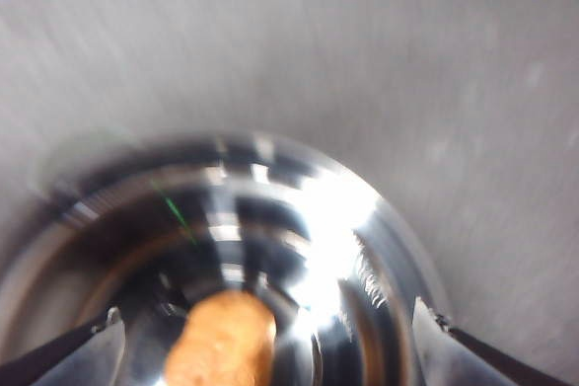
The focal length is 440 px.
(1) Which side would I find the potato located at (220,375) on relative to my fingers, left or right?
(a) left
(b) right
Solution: a
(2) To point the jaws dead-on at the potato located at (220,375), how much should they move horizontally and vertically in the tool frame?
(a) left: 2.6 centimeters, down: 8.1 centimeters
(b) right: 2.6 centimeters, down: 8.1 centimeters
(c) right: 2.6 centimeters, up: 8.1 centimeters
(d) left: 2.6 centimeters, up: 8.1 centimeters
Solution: a
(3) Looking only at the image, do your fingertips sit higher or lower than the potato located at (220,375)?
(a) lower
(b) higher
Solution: b
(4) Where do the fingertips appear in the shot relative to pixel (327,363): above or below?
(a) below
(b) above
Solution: b
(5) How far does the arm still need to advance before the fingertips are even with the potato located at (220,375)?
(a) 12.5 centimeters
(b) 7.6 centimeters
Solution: b
